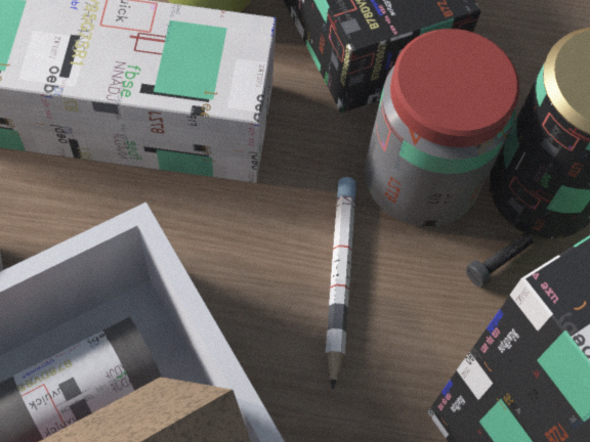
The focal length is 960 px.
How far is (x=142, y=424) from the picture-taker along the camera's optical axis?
39.6 cm

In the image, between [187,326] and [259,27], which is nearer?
[187,326]

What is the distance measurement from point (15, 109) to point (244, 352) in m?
0.18

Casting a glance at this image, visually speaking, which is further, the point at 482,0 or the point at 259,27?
the point at 482,0

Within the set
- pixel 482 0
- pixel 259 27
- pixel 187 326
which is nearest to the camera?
pixel 187 326

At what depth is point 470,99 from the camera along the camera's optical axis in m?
0.48

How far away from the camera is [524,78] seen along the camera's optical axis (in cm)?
61.2

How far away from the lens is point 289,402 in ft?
1.69

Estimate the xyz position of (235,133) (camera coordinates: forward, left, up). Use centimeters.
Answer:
(52.1, 3.2, 4.7)

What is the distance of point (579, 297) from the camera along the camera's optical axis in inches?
13.40

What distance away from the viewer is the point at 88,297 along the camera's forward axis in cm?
51.2

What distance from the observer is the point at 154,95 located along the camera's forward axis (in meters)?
0.51

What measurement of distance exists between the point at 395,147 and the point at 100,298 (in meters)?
0.18

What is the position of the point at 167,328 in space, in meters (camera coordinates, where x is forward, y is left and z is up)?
(0.525, 0.070, -0.059)

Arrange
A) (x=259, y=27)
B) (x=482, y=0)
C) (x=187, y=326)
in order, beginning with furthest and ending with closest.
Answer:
(x=482, y=0) → (x=259, y=27) → (x=187, y=326)

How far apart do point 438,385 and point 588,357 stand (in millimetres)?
198

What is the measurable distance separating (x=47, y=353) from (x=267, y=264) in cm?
13.0

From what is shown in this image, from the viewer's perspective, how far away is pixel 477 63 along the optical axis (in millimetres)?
485

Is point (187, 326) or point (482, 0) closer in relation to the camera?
point (187, 326)

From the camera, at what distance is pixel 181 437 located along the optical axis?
38.9 cm

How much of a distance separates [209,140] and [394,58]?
120 millimetres

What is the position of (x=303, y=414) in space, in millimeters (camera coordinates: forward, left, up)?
(512, -5, -103)

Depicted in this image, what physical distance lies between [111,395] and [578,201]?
0.26 metres
